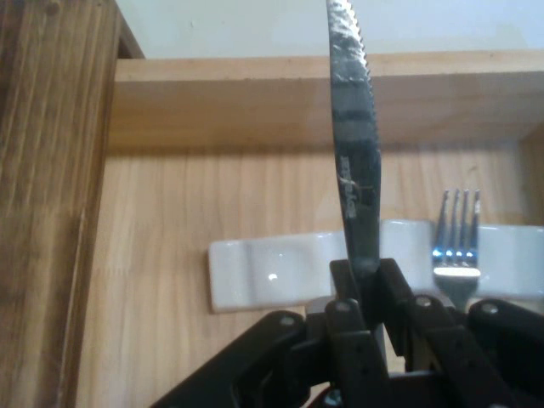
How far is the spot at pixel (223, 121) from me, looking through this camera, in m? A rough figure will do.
~0.35 metres
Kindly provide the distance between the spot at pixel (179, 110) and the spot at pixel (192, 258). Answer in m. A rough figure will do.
~0.10 metres
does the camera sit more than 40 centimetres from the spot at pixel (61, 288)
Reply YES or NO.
NO
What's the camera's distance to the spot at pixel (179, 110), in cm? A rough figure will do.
~33 centimetres
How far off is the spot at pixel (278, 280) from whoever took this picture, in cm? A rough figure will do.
~34 centimetres
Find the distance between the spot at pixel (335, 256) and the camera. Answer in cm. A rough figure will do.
~34 centimetres
